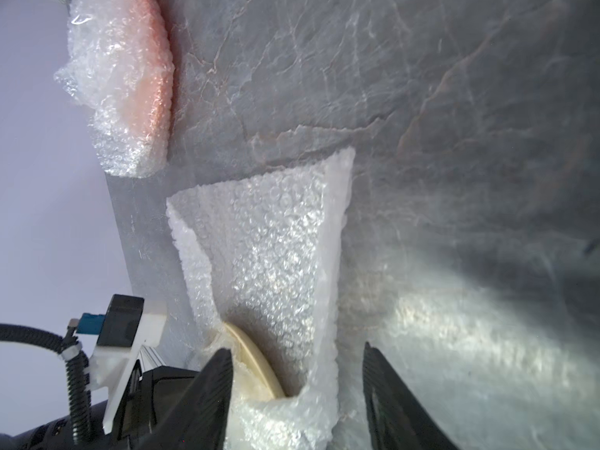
**For this image, is the spot at (36, 60) less than 40 inches away from the camera? Write 1 for yes and 0 for no.**
1

**Is the separation between the spot at (17, 66) and the camera under 30 inches? Write 1 for yes and 0 for no.**
1

**How far away does the spot at (285, 129) sit from the point where this was shot?**
6.2 inches.

**Where along the depth axis is the spot at (48, 100), counting from the camera?**
19.6 inches.

**Distance between the spot at (36, 60) and the spot at (566, 334) please**
31.2 inches.

